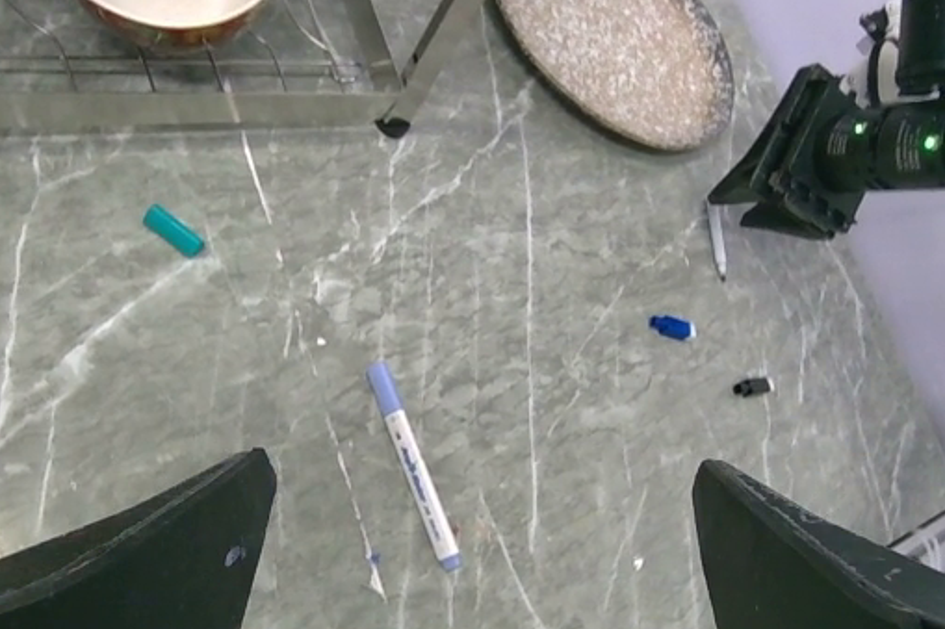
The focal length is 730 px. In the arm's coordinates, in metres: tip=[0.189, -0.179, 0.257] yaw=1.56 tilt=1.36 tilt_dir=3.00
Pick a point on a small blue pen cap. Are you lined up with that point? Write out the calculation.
Small blue pen cap: pixel (156, 219)
Going straight down, the gripper lands at: (224, 610)
Offset right in the picture: about -0.070 m
Offset up in the picture: about 0.190 m
Picture right, in the arm's axes = (cos(yaw), sin(yaw)) = (cos(1.56), sin(1.56)) = (0.011, 1.000)
Picture up, in the arm's axes = (-sin(yaw), cos(yaw)) = (-1.000, 0.011)
Move = offset right * picture right + offset up * picture up = -0.070 * (0.011, 1.000) + 0.190 * (-1.000, 0.011) = (-0.191, -0.068) m
New position = tip + move = (0.189, -0.179) + (-0.191, -0.068) = (-0.002, -0.247) m
Length of the move = sqrt((-0.191)^2 + (-0.068)^2) = 0.203 m
Lined up (within 0.02 m)? 0.203 >= 0.02, so no
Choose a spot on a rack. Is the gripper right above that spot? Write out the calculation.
Rack: pixel (17, 62)
Going straight down, the gripper lands at: (224, 610)
Offset right in the picture: about -0.152 m
Offset up in the picture: about 0.258 m
Picture right, in the arm's axes = (cos(yaw), sin(yaw)) = (cos(1.56), sin(1.56)) = (0.011, 1.000)
Picture up, in the arm's axes = (-sin(yaw), cos(yaw)) = (-1.000, 0.011)
Move = offset right * picture right + offset up * picture up = -0.152 * (0.011, 1.000) + 0.258 * (-1.000, 0.011) = (-0.260, -0.149) m
New position = tip + move = (0.189, -0.179) + (-0.260, -0.149) = (-0.071, -0.328) m
Length of the move = sqrt((-0.260)^2 + (-0.149)^2) = 0.300 m
Lined up (within 0.02 m)? 0.300 >= 0.02, so no
